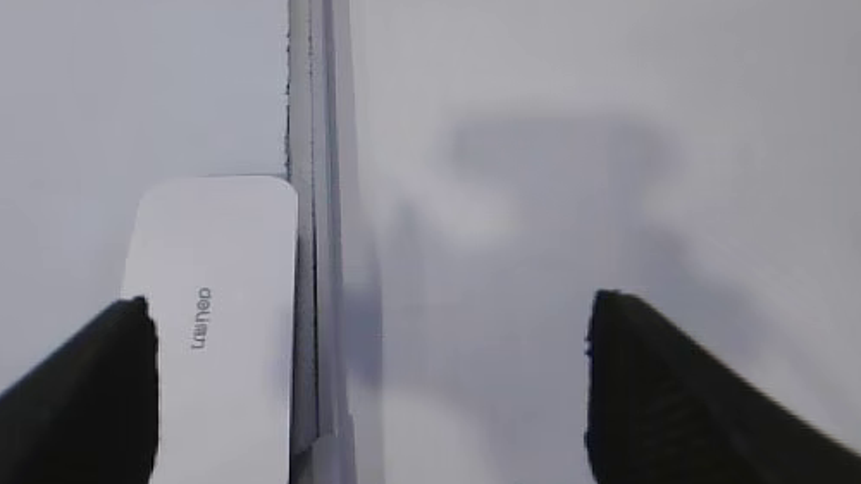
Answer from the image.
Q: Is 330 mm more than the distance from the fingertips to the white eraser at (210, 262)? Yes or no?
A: yes
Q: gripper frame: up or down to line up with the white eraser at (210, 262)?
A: down
